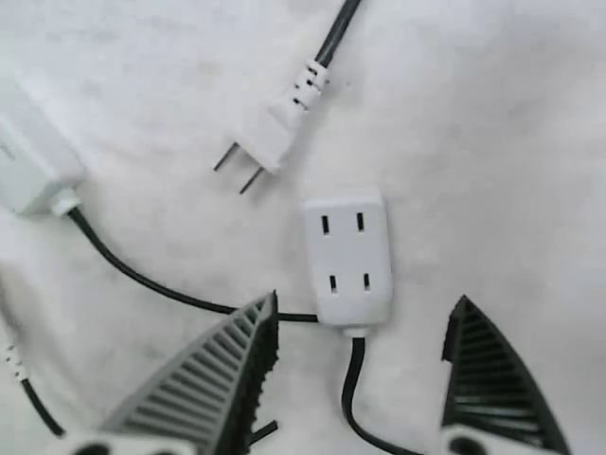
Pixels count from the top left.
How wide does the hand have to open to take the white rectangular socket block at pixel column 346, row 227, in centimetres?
I'd put it at 3.1 centimetres.
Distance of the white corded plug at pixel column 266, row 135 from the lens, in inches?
I'd estimate 6.0 inches.
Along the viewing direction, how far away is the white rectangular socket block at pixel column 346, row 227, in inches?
Depth: 6.4 inches.
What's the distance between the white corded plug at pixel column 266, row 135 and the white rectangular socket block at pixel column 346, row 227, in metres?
I get 0.045 metres.
